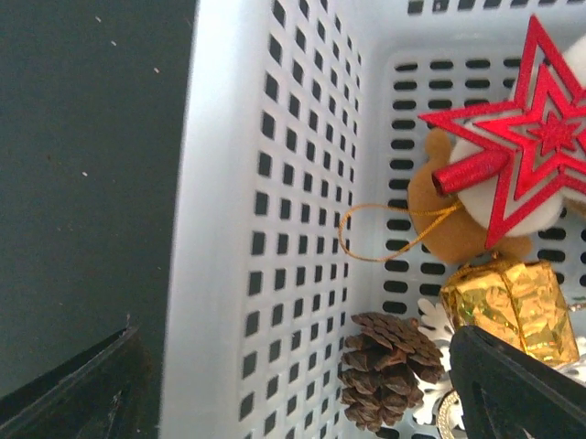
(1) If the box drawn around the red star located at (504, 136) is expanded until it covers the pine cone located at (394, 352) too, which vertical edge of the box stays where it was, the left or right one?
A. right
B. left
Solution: A
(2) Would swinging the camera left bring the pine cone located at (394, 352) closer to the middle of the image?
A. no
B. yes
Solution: A
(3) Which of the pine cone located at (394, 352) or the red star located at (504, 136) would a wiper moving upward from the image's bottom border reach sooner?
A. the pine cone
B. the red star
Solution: A
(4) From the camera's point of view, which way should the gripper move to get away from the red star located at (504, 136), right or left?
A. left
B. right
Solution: A
